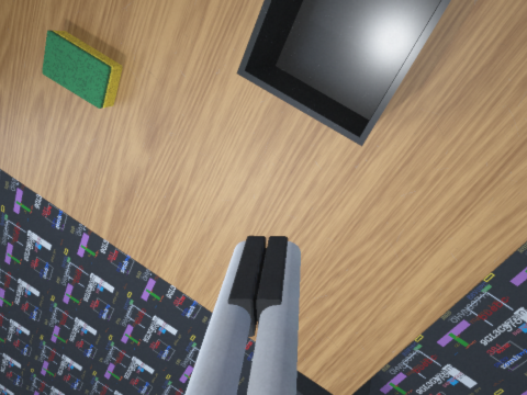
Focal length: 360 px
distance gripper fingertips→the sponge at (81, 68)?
~43.8 cm

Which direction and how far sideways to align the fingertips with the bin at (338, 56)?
4.6 cm to the right

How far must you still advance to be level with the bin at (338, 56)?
~29.4 cm

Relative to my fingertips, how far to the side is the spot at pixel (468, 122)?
17.9 cm to the right

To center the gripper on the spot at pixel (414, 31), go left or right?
right

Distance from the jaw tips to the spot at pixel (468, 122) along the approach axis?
~26.1 cm

